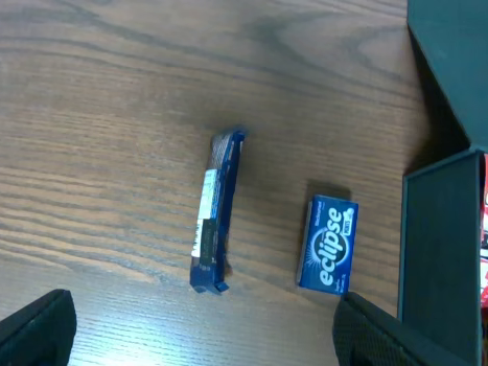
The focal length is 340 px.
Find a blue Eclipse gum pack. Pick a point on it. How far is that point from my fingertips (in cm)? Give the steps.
Where the fingertips would meet: at (198, 309), depth ≈ 9.5 cm
Blue Eclipse gum pack: at (326, 257), depth ≈ 27.1 cm
Ahead = object depth − fingertip depth = 27.1 − 9.5 = 17.6 cm
Right of the fingertips ≈ 10.1 cm
Down from the fingertips ≈ 2.1 cm
Distance = √(ahead² + right² + down²) = √(17.6² + 10.1² + 2.1²) = 20.4 cm
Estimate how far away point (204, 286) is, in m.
0.28
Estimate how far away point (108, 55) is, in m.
0.33
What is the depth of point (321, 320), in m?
0.28
